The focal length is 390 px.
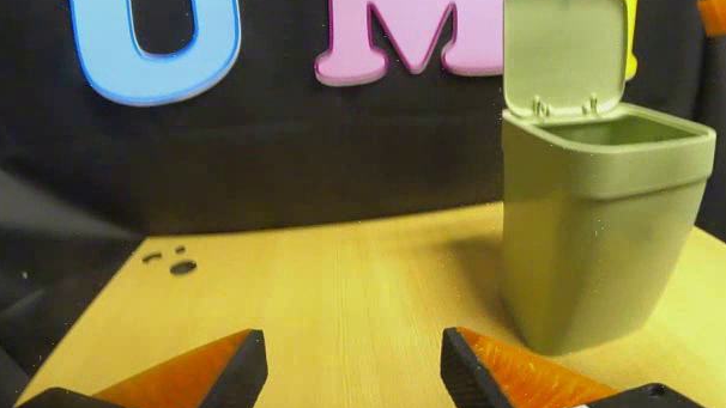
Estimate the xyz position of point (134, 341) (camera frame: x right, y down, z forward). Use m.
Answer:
(-0.318, 0.233, 0.446)

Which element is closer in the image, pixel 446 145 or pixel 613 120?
pixel 613 120

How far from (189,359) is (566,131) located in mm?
486

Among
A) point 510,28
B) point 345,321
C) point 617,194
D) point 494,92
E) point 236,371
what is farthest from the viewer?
point 494,92

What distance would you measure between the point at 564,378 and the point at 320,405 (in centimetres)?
34.4

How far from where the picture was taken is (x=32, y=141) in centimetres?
49.9

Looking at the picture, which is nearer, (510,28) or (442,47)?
(510,28)

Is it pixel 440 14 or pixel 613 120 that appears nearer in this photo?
pixel 613 120

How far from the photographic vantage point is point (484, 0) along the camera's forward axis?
520mm

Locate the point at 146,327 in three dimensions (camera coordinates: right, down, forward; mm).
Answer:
(-314, 217, 479)

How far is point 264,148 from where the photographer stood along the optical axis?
615mm

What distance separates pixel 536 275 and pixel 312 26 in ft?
1.597

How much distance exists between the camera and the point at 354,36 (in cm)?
52.6

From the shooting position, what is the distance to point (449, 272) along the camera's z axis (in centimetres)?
57.5

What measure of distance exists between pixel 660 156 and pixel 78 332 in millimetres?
760

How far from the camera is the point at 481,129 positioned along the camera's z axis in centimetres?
65.1

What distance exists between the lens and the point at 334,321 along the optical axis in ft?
1.630

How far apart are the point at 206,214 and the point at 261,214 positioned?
0.107m

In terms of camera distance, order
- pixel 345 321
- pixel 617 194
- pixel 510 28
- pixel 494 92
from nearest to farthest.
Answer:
1. pixel 617 194
2. pixel 510 28
3. pixel 345 321
4. pixel 494 92

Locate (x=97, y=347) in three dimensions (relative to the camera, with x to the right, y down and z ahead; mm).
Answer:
(-372, 248, 418)

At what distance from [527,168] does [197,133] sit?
0.492 metres

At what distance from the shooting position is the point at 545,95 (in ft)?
1.402

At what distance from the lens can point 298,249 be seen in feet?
2.224
